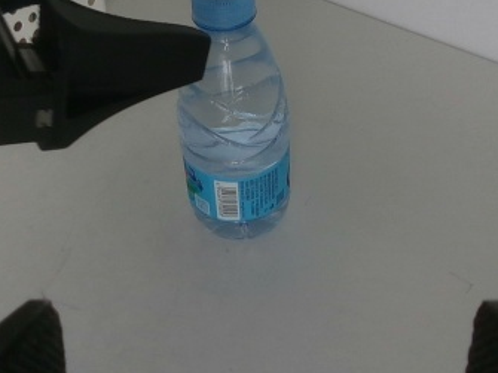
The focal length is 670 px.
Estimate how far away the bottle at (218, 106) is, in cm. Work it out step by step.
Actual size ~ 6.0 cm
Edges: (177, 111), (285, 100)
Size in pixels = sqrt((285 - 177)**2 + (111 - 100)**2) = 109 px
Distance from the camera = focal length * actual size / size in pixels = 670 * 6.0 / 109 = 36.9 cm
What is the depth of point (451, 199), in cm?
44.6
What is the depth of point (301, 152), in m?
0.496
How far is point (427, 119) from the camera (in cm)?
50.8
